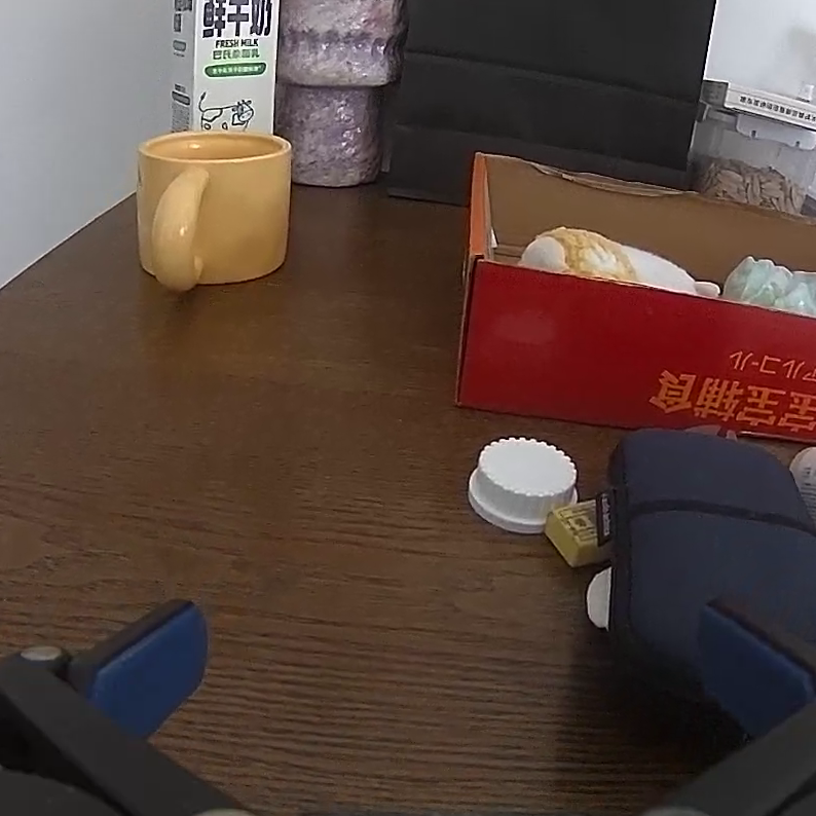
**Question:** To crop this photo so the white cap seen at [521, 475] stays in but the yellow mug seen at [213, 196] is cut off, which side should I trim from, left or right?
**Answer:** Left.

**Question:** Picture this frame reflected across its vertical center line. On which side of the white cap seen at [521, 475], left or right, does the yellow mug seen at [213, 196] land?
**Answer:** Right.

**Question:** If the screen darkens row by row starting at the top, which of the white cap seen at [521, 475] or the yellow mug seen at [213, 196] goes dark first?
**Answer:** The yellow mug.

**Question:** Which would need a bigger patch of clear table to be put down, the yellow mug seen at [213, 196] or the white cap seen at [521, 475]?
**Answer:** The yellow mug.

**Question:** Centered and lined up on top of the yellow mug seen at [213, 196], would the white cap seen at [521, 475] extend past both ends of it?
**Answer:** No.

